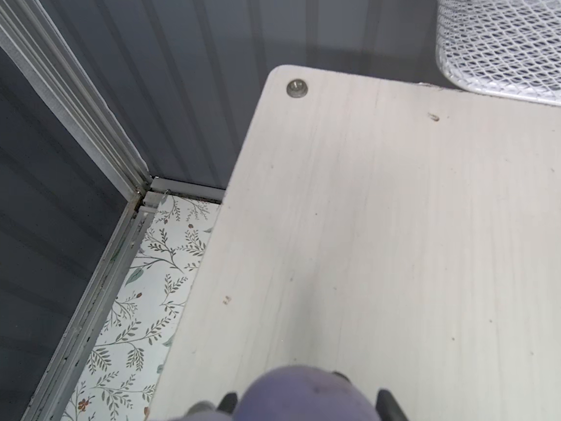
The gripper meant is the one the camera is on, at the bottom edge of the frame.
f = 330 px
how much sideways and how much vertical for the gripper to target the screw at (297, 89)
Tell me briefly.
2 millimetres to the left and 67 millimetres up, roughly.
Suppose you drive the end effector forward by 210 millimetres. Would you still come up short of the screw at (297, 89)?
No.
